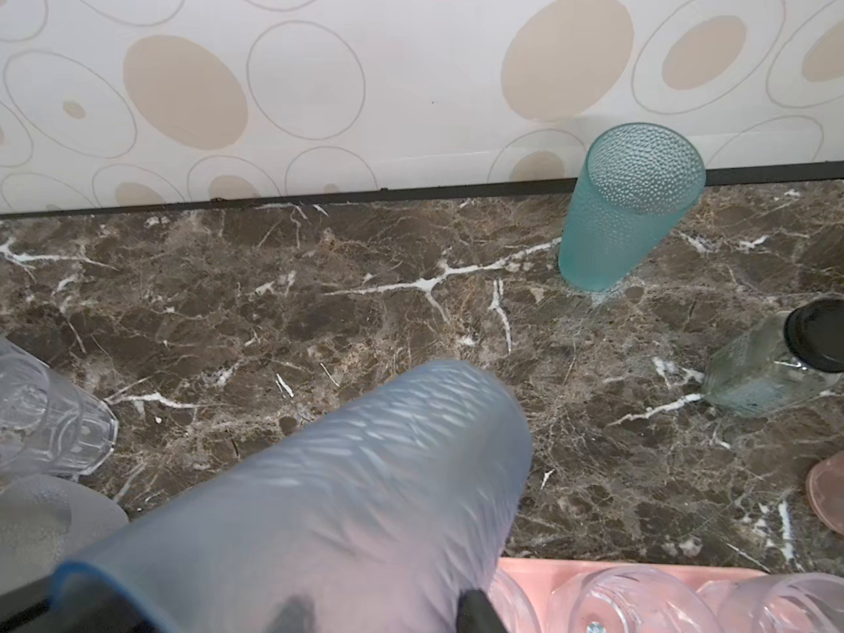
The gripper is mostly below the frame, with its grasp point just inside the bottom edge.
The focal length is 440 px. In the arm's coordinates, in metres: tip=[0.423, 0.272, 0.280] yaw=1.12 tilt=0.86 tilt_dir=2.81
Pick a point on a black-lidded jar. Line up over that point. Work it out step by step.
Black-lidded jar: at (788, 358)
Going straight down, the gripper lands at: (381, 617)
Offset right in the picture ≈ 0.237 m
Offset up in the picture ≈ 0.120 m
Picture right, in the arm's axes = (cos(yaw), sin(yaw)) = (cos(1.12), sin(1.12)) = (0.436, 0.900)
Picture up, in the arm's axes = (-sin(yaw), cos(yaw)) = (-0.900, 0.436)
Move = offset right × picture right + offset up × picture up = 0.237 × (0.436, 0.900) + 0.120 × (-0.900, 0.436) = (-0.005, 0.266) m
Goal = tip + move = (0.423, 0.272) + (-0.005, 0.266) = (0.418, 0.538) m
Length of the move = √((-0.005)² + 0.266²) = 0.266 m
Lined up to begin with (within 0.02 m)? 0.266 ≥ 0.02, so no
